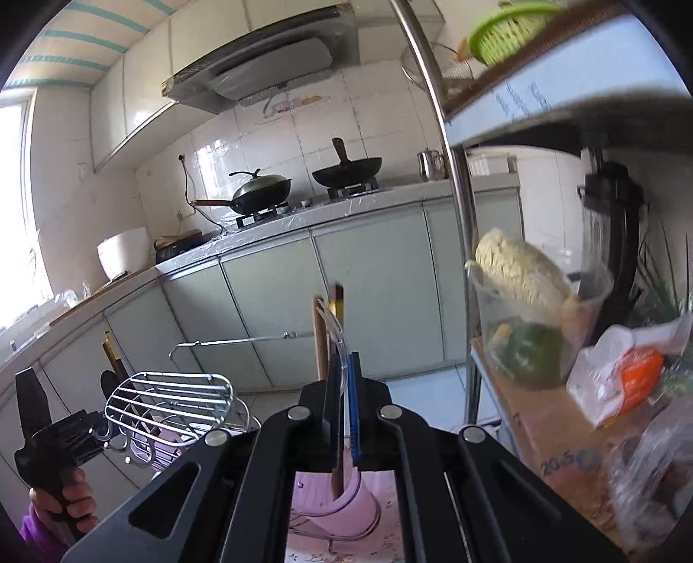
<question>Tell me whether point (287, 455) is closer to the camera than point (392, 309). Return a boolean.</question>
<answer>true</answer>
<question>Can the camera see the pink cup right now? Return a boolean.</question>
<answer>true</answer>
<question>Find a metal shelf post and give the pixel.</question>
<answer>(454, 182)</answer>
